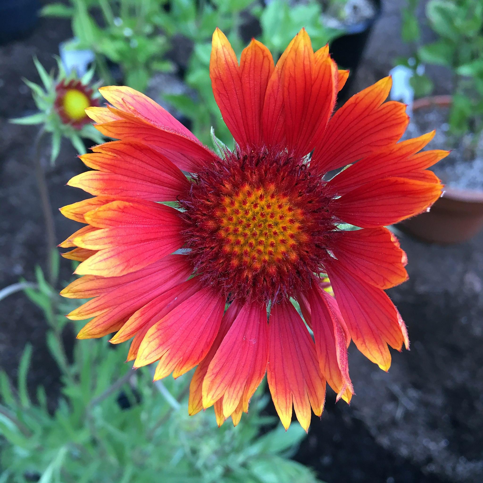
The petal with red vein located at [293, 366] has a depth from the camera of 13.8 centimeters.
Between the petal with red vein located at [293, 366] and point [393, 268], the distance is 3.0 centimeters.
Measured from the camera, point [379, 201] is 12.9 centimeters away.
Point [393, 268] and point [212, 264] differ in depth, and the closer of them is point [393, 268].
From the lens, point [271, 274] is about 14.6 centimeters away.
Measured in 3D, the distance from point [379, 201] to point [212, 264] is 3.9 centimeters.
